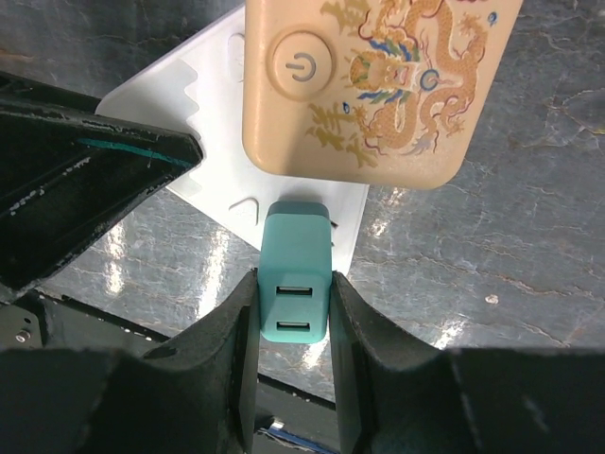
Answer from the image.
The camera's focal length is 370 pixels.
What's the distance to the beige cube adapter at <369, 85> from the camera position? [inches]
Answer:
4.0 in
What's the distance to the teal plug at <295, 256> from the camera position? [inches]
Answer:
5.1 in
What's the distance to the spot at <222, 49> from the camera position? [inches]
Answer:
5.2 in
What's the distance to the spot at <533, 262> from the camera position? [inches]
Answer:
7.7 in
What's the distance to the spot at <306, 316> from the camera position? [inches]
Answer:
5.3 in
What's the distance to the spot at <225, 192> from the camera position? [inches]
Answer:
6.5 in
